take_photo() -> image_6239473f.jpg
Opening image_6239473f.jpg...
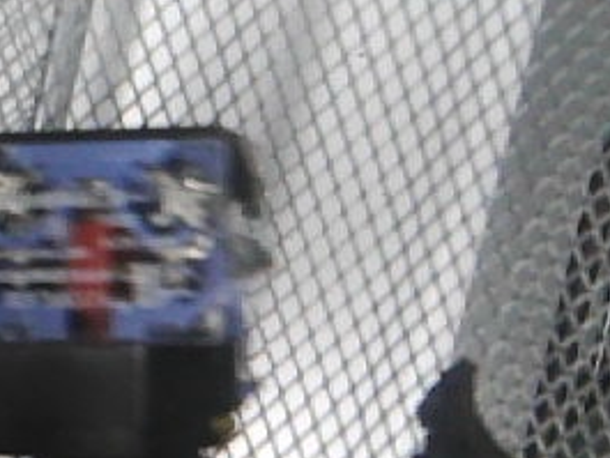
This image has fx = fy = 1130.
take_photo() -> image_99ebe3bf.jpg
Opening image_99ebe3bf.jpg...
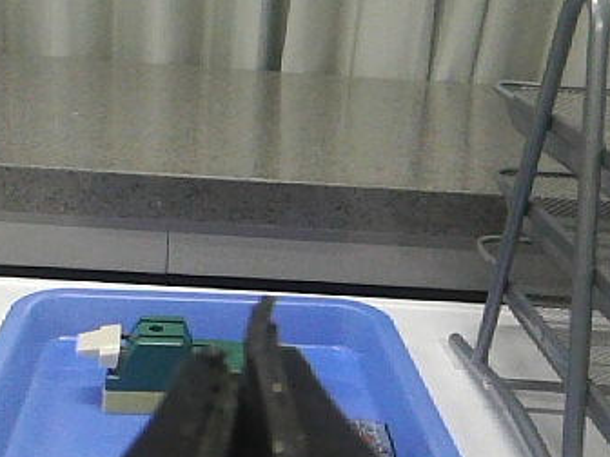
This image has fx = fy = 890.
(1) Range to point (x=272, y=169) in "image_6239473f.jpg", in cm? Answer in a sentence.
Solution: It's roughly 24.7 cm from the lens.
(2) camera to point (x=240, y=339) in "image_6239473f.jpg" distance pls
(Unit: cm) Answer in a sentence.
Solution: Its depth is about 14.3 cm.
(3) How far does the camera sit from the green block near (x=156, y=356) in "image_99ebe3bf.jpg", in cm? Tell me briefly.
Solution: Estimated at 52.5 cm.
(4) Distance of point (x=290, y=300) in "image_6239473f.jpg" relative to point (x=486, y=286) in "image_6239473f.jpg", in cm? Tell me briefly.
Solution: Looks like 4.2 cm.
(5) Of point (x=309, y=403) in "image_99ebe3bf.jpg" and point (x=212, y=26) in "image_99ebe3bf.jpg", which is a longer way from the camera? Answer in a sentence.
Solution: That's point (x=212, y=26) in "image_99ebe3bf.jpg".
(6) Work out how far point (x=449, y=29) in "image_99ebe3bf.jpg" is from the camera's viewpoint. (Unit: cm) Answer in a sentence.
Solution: The depth is 130.1 cm.
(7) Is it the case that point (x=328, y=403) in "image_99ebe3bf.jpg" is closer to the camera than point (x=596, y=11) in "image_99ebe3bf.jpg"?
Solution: yes
